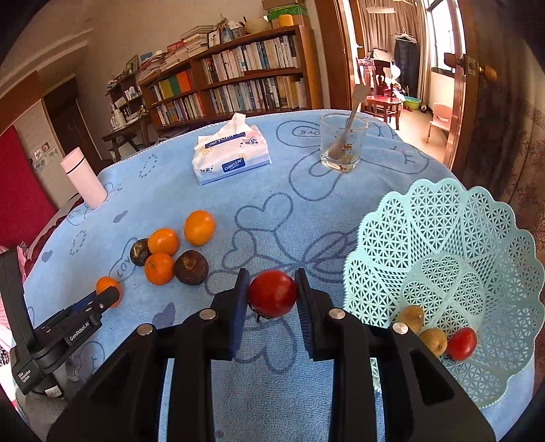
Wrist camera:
**Depth estimate for the red fruit at x=272, y=293, please.
A: 0.01 metres
B: 0.05 metres
C: 0.10 metres
D: 0.02 metres**
C

**Depth estimate for the point at x=104, y=183, please.
A: 3.10 metres
B: 0.85 metres
C: 1.62 metres
D: 0.44 metres**
D

**Depth estimate for the point at x=338, y=204, please.
A: 0.25 metres
B: 0.15 metres**
A

**Depth estimate for the point at x=246, y=235, please.
A: 0.53 metres
B: 0.24 metres**
B

**Depth estimate for the point at x=265, y=303, please.
A: 0.06 metres
B: 0.04 metres
C: 0.11 metres**
C

**Depth estimate for the point at x=299, y=126, please.
A: 0.19 metres
B: 0.41 metres
C: 0.88 metres**
B

**How far from the point at x=265, y=303 is the point at x=149, y=143?
A: 2.32 metres
B: 1.41 metres
C: 3.81 metres**
A

**Please identify which of the point at x=280, y=47 and the point at x=149, y=143 is nearest the camera.
A: the point at x=149, y=143
B: the point at x=280, y=47**
B

